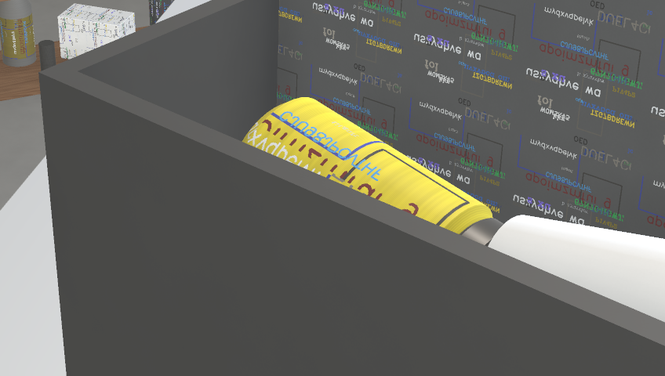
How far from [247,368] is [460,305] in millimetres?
141

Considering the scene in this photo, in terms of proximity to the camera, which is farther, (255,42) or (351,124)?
(255,42)

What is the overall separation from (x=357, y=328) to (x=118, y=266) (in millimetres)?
150

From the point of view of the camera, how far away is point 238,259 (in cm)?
64.8

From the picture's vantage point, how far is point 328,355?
632 millimetres

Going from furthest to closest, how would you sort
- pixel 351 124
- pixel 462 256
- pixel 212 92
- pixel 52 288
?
pixel 52 288
pixel 212 92
pixel 351 124
pixel 462 256

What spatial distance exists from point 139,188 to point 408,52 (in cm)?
15.2

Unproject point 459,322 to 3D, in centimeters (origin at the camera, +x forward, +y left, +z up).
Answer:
(57.3, -4.9, -5.2)

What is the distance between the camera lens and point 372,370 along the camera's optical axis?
61.7 cm

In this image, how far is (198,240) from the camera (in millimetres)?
661

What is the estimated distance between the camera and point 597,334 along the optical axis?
0.530 meters

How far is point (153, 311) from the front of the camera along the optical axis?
0.705 metres

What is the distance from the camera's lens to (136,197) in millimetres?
679

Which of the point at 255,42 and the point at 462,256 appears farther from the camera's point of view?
the point at 255,42

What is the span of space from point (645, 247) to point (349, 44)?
0.708 feet

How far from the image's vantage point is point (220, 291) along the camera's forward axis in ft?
2.179

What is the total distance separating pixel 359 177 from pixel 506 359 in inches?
5.19

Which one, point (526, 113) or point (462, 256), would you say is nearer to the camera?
point (462, 256)

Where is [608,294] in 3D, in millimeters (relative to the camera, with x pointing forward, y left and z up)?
(592, -110, -42)

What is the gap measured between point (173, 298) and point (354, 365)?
0.356 feet

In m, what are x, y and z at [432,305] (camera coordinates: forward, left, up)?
(0.579, -0.039, -0.046)

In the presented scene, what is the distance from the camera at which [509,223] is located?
0.642 meters

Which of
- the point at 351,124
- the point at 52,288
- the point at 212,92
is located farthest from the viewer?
the point at 52,288
